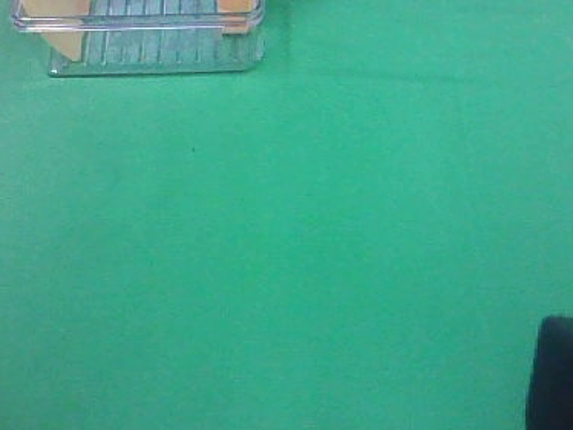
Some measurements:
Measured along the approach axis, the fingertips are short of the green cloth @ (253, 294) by 8 in.
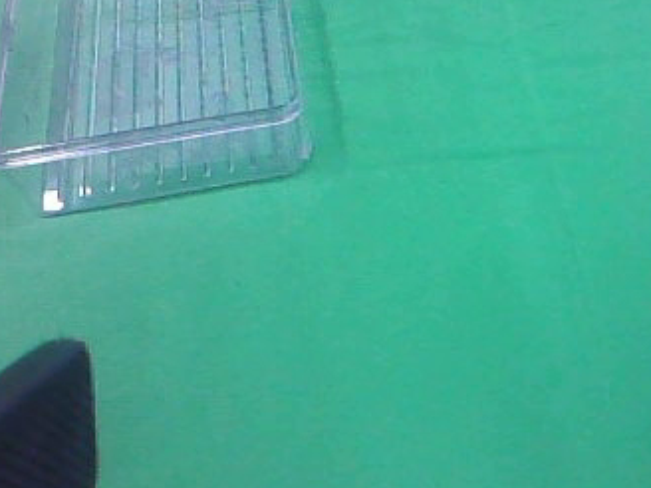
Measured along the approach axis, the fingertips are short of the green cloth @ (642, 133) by 13 in.
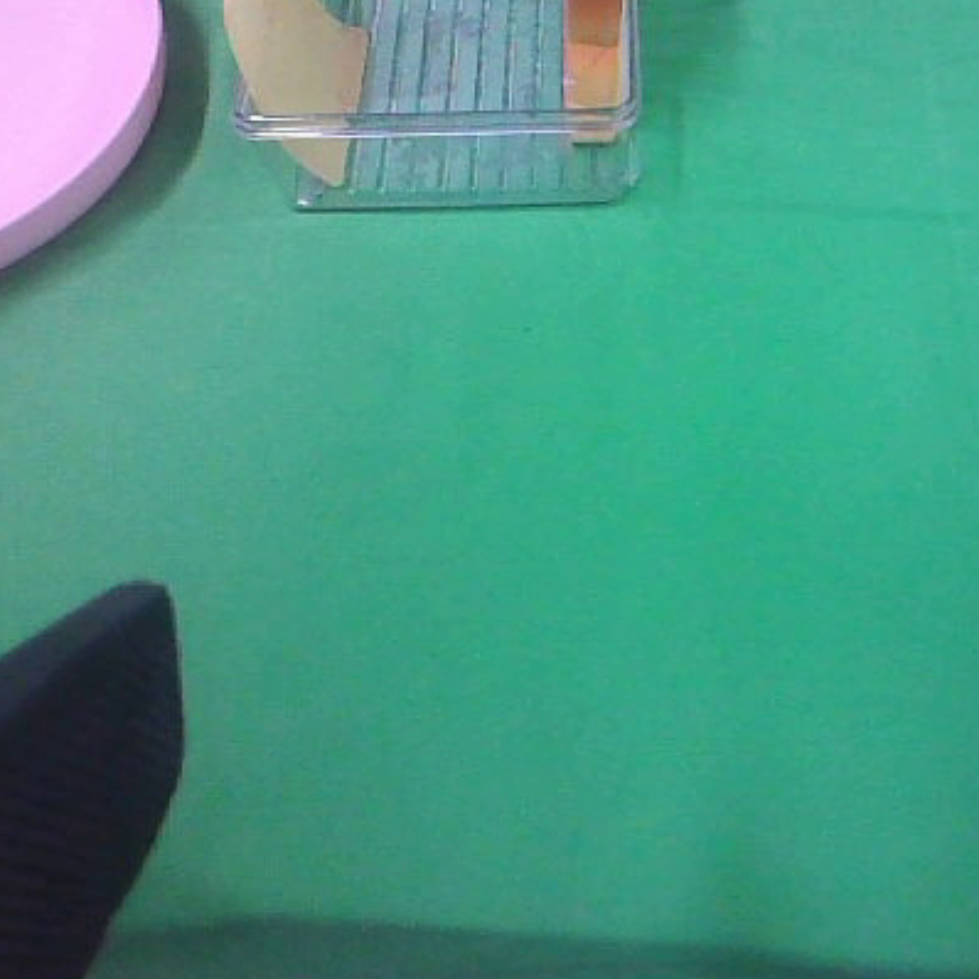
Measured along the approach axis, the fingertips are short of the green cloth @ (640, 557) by 8 in.
